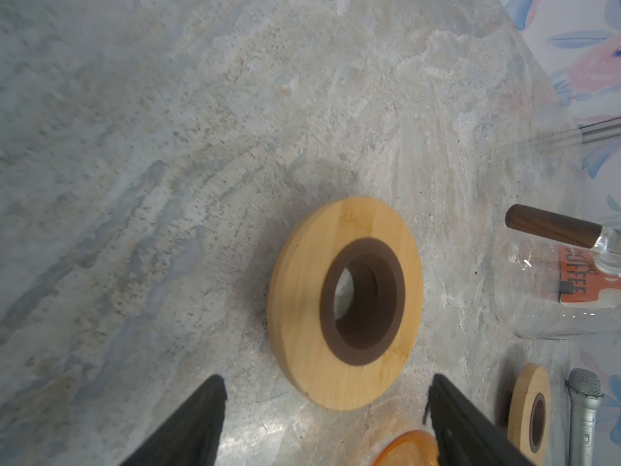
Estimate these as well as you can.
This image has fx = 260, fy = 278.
Operator: I want the one farther from the camera, the spot at pixel (51,229) or the spot at pixel (558,31).
Robot: spot at pixel (558,31)
Operator: Measure how far the spot at pixel (336,117) and the spot at pixel (398,72) are from each other. [m] Leave out the unit.
Robot: 0.075
Operator: which of the spot at pixel (608,384) and the spot at pixel (123,439) does the camera see from farther away
Robot: spot at pixel (608,384)
Operator: Farther one, the spot at pixel (336,117) or the spot at pixel (398,72)?
Robot: spot at pixel (398,72)
Operator: Depth of the spot at pixel (187,217) from the viewer (m)? Leave out the unit.
Robot: 0.111
